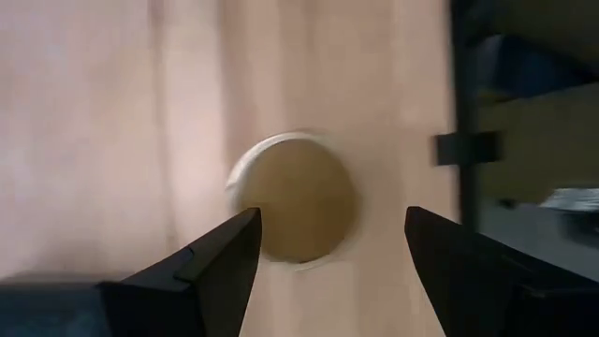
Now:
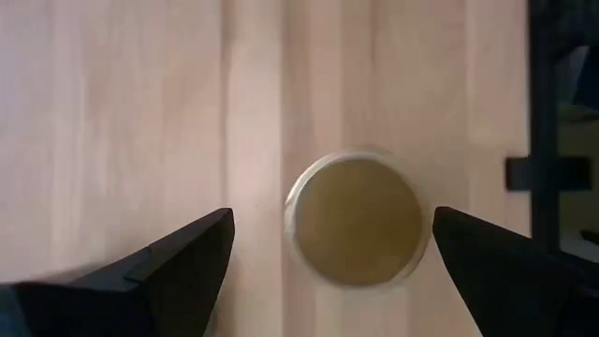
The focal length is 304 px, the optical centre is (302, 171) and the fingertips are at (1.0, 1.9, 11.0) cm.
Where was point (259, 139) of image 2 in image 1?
[199, 126]
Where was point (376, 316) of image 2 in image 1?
[323, 287]
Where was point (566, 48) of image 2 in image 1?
[478, 34]
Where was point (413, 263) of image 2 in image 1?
[350, 235]
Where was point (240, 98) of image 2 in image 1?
[176, 87]
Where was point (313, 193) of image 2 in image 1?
[255, 175]
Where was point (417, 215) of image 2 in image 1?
[351, 191]
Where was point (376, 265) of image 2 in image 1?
[320, 240]
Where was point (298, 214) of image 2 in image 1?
[242, 197]
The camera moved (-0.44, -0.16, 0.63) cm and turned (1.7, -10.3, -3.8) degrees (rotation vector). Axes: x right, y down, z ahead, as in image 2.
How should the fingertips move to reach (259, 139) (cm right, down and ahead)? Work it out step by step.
In image 1: (199, 126)
Lens distortion: small
With the camera's turn undone = (199, 126) rotated by (-1.7, 10.3, 3.8) degrees = (260, 132)
Parallax in y = 132 - 139 = -7 px, too small to triangulate
Depth ~ 23.2 cm
Right of the camera = (x - centre x) * depth / focal length = (259 - 302) * 23.2 / 304 = -3.3 cm
Down from the camera = (y - centre y) * depth / focal length = (139 - 171) * 23.2 / 304 = -2.4 cm
From the fingertips = (right, down, depth) - fingertips = (-3.3, -2.4, 23.2) - (1.0, 1.9, 11.0) = (-4.3, -4.3, 12.2) cm
Would the fingertips close on that exact spot? no
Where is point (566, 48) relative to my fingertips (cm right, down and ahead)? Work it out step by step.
In image 1: (478, 34)
Lens distortion: small
With the camera's turn undone = (478, 34) rotated by (-1.7, 10.3, 3.8) degrees = (567, 42)
Parallax in y = 42 - 48 = -6 px, too small to triangulate
Depth ~ 21.6 cm
Right of the camera ~ 19.0 cm
Down from the camera ~ -8.9 cm
From the fingertips = (right, down, depth) - fingertips = (19.0, -8.9, 21.6) - (1.0, 1.9, 11.0) = (18.0, -10.8, 10.6) cm
Would the fingertips close on that exact spot? no
